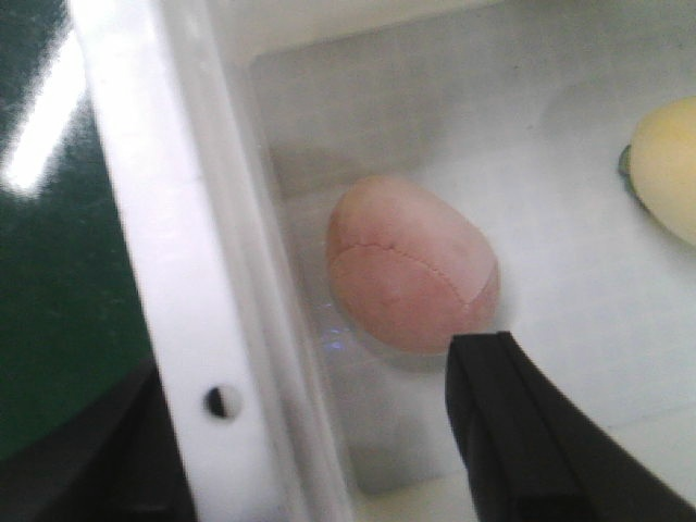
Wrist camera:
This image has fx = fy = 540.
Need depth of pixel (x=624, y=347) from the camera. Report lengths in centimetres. 31.6 cm
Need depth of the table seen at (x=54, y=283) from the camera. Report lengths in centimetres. 30.4 cm
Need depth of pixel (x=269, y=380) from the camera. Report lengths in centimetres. 9.8 cm
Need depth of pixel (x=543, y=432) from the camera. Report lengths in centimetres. 7.9 cm
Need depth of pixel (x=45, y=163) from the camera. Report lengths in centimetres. 30.6 cm
